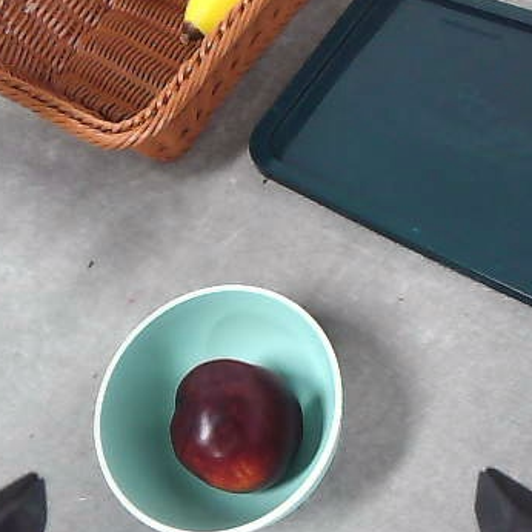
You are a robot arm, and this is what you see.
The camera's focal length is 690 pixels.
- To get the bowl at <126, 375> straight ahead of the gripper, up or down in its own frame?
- down
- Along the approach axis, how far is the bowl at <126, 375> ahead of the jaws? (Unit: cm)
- 22.0 cm
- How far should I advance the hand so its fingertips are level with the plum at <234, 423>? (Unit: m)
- 0.167 m
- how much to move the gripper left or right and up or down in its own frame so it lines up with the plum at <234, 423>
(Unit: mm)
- 13 mm left, 79 mm down
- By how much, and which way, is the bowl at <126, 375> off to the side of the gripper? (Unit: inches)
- 2.8 in left
